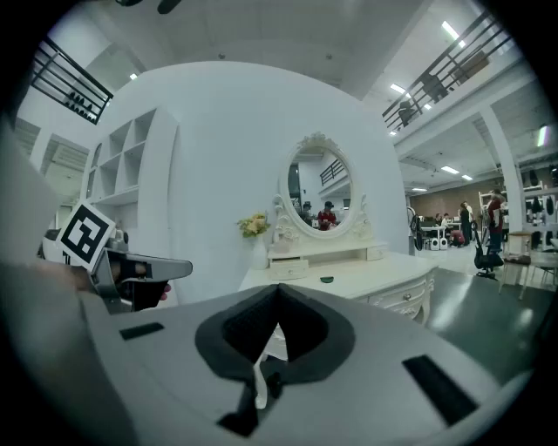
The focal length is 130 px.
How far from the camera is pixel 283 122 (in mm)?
831

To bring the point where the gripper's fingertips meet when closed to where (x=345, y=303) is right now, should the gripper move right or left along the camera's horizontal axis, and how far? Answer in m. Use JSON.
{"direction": "right", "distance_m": 0.049}

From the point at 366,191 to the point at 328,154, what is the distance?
0.38m

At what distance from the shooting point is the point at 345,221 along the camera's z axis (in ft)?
2.60

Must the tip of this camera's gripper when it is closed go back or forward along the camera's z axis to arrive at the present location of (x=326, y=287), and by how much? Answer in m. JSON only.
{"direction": "forward", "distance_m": 0.325}

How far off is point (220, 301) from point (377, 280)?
1.831ft

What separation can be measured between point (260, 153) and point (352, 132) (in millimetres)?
759

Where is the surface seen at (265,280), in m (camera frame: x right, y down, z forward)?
(-0.062, 0.262, 0.540)

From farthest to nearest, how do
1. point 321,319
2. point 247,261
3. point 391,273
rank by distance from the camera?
point 247,261
point 391,273
point 321,319

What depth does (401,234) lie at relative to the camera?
0.84m

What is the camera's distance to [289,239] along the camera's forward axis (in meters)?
0.75

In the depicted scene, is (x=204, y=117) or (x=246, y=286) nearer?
(x=246, y=286)

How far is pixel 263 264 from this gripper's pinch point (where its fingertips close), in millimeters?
628

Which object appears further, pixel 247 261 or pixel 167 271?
pixel 247 261

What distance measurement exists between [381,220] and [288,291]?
3.430 feet

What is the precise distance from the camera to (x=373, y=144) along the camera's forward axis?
86.2 cm

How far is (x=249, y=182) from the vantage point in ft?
2.63

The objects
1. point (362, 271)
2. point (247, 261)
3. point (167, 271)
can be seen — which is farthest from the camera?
point (247, 261)

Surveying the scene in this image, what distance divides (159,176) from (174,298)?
34.06 inches

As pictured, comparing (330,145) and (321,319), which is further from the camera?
(330,145)

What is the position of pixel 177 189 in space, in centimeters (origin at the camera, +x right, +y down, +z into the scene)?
(-71.7, -22.0, 77.4)

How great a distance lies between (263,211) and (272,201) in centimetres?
8.0

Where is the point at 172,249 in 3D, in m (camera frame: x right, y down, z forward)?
(-0.745, 0.200, 0.753)

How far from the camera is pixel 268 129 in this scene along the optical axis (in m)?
0.82

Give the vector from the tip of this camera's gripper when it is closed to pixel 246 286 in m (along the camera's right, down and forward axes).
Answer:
(-0.129, 0.215, 0.390)

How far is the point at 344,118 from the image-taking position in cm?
86.1

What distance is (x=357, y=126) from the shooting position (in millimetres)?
862
